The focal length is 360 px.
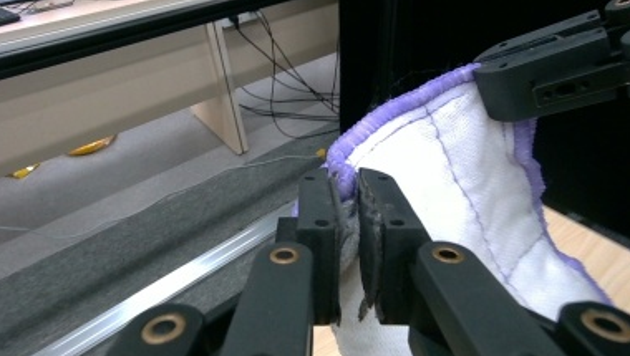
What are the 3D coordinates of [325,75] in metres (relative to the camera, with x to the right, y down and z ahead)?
(0.068, -0.651, 2.270)

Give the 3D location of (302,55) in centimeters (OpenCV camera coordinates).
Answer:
(-5.7, -55.6, 162.2)

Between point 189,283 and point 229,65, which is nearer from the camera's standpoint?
point 189,283

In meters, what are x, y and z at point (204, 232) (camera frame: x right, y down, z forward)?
(-0.411, 0.203, 1.343)

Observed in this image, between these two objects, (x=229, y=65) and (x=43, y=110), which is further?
(x=229, y=65)

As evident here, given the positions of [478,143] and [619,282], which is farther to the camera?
[619,282]

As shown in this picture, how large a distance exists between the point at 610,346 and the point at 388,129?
3.31 inches

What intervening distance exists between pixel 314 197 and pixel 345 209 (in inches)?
0.50

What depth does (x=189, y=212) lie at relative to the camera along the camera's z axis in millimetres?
1422

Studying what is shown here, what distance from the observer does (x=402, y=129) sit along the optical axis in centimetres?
12.4

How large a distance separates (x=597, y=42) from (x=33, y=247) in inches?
66.02

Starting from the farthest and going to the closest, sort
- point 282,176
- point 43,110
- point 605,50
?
point 282,176 → point 43,110 → point 605,50

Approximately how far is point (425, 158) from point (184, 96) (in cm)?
144.5

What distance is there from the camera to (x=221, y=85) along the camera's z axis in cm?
147.7

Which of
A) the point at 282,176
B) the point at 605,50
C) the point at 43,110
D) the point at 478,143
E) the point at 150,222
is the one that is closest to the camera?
the point at 605,50

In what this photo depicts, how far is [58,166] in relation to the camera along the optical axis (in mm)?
1704

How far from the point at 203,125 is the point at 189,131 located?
0.264 ft

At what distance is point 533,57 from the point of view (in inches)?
4.81

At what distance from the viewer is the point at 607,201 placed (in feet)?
2.921

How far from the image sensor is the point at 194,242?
51.54 inches

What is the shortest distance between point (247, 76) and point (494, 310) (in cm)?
158.0

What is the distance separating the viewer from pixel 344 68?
4.366 feet

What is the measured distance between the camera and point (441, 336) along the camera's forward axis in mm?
63
